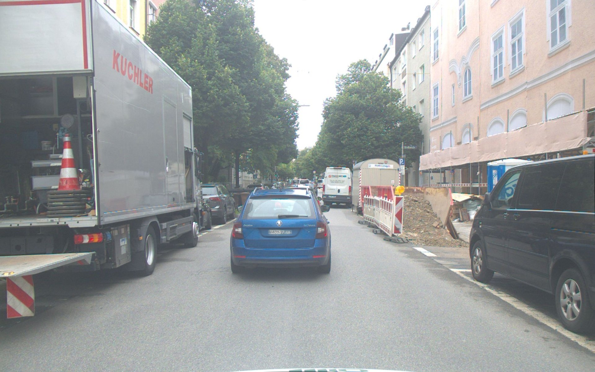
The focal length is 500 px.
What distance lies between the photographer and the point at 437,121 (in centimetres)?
3170

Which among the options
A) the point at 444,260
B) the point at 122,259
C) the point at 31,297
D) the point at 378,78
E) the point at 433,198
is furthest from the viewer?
the point at 378,78

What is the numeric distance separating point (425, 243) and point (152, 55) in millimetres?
8589

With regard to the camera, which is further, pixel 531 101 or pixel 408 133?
pixel 408 133

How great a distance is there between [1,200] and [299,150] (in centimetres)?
7069

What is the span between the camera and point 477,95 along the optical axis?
24.4 meters

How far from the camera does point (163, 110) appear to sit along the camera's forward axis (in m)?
9.55

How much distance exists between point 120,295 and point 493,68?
20.0 metres

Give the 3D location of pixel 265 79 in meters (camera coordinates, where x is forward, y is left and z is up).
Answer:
(24.81, 1.83, 4.89)

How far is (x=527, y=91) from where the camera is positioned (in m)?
18.8

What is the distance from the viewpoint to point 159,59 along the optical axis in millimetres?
9398

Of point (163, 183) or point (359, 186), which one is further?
point (359, 186)

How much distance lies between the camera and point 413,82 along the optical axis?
45432 mm

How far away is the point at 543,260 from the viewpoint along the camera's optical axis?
627cm

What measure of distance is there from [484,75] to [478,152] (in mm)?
3872

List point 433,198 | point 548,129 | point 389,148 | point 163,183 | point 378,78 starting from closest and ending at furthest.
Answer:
point 163,183
point 548,129
point 433,198
point 389,148
point 378,78

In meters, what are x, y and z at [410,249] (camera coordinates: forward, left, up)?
(12.46, -2.70, -1.58)

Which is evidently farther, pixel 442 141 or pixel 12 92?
pixel 442 141

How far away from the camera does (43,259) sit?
5720 millimetres

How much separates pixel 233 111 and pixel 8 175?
16.2 meters

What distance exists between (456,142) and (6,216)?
24262 mm

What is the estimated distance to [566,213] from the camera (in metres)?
5.83

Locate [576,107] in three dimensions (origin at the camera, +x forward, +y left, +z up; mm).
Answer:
(15396, -8433, 2216)
